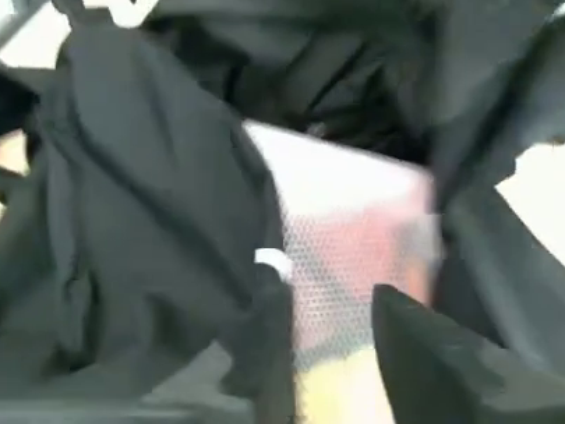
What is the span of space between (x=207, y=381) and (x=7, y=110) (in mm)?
307

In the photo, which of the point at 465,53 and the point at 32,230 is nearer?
the point at 465,53

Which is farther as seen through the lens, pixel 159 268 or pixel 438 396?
pixel 159 268

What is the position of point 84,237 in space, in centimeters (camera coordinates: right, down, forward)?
(-10.3, 1.3, 23.3)

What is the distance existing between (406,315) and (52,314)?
207mm

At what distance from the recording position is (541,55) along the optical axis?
0.130m

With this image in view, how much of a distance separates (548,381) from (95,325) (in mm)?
212

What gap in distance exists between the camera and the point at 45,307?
0.234 m

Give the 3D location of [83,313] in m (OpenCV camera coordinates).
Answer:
(-0.098, 0.050, 0.220)

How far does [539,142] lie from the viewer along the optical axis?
0.141 metres

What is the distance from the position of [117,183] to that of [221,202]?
61 mm

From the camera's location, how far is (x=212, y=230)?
0.212 metres

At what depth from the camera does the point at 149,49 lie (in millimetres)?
223

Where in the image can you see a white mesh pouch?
(356, 235)

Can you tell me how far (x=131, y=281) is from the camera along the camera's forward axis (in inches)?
8.94

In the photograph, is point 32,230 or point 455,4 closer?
point 455,4

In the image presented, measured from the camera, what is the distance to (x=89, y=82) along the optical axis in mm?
226

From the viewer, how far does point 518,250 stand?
0.527 feet
